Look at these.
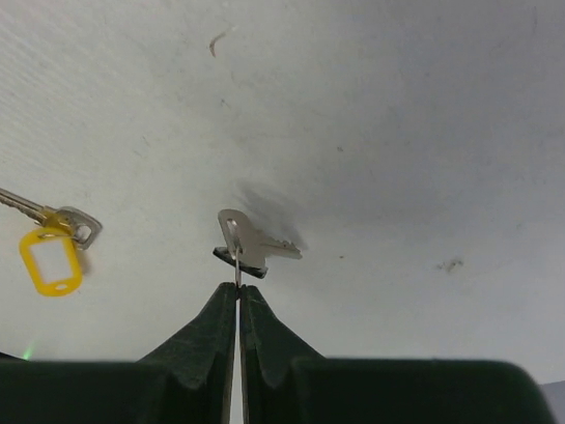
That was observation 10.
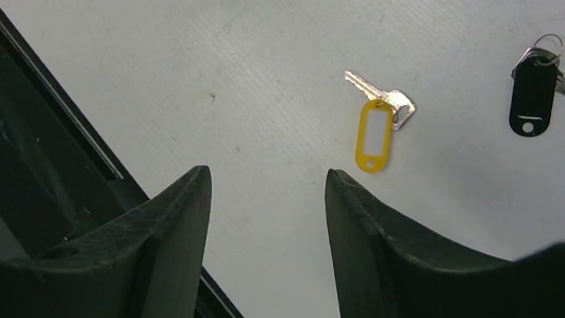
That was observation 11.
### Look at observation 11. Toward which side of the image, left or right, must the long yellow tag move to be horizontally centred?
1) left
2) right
1

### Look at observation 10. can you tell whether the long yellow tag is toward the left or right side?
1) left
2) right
1

